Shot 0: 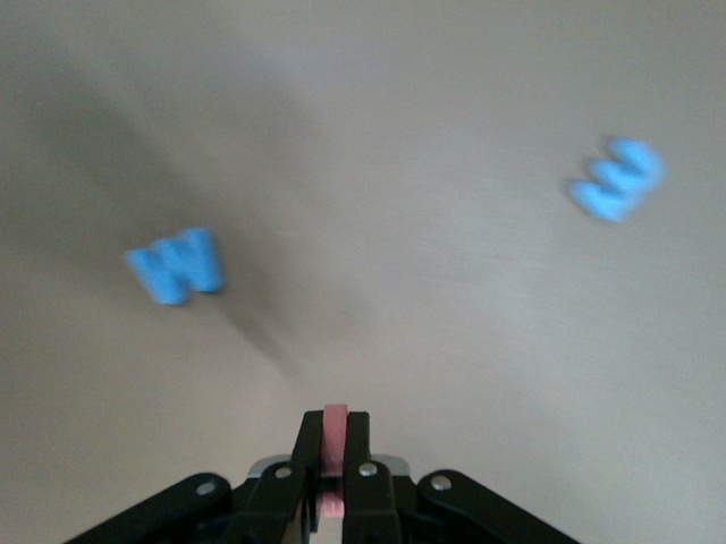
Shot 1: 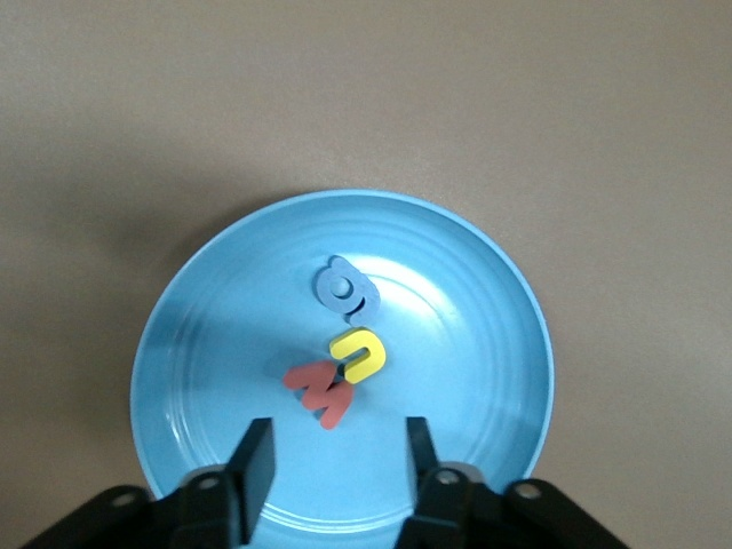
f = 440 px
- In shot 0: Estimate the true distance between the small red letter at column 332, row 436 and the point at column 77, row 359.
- 16.7cm
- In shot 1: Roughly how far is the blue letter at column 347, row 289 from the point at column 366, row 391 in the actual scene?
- 5.3cm
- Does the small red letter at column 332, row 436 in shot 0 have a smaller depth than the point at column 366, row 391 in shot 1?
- yes
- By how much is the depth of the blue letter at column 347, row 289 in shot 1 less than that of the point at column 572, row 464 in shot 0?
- 4.4cm
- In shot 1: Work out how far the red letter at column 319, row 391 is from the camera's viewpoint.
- 21.5cm
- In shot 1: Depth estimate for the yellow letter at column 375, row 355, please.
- 21.5cm
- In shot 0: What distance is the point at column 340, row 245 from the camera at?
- 22.3cm
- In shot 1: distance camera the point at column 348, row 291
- 21.6cm
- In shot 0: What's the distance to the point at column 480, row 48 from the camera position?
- 20.6cm
